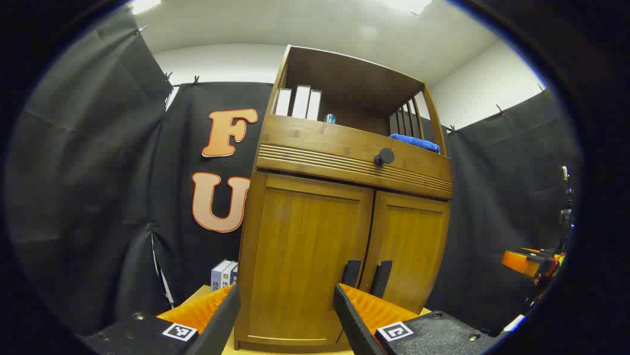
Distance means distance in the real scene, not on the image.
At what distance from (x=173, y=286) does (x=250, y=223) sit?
3.172 ft

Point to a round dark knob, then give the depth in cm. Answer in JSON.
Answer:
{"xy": [383, 156], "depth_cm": 42.0}

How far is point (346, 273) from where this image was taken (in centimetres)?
36.3

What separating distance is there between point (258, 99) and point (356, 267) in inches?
42.25

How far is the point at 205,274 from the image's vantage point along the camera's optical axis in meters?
0.811

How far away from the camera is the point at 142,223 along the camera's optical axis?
2.054 feet

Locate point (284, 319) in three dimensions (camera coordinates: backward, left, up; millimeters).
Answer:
(-343, 59, -391)

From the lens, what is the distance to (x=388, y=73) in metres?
0.674

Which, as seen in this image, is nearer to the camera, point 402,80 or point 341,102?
point 402,80

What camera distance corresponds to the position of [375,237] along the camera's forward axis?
425 millimetres

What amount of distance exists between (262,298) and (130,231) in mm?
748

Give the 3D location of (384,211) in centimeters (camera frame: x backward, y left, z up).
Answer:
(-43.9, -17.2, -8.9)

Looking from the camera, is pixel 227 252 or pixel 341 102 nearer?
pixel 227 252

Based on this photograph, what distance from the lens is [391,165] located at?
461mm

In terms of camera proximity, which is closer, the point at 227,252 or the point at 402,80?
the point at 402,80

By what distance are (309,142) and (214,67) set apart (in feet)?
4.163

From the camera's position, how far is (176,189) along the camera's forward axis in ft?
2.719

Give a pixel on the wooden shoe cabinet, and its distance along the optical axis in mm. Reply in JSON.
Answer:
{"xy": [350, 172], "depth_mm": 433}

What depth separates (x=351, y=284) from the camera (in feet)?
1.178
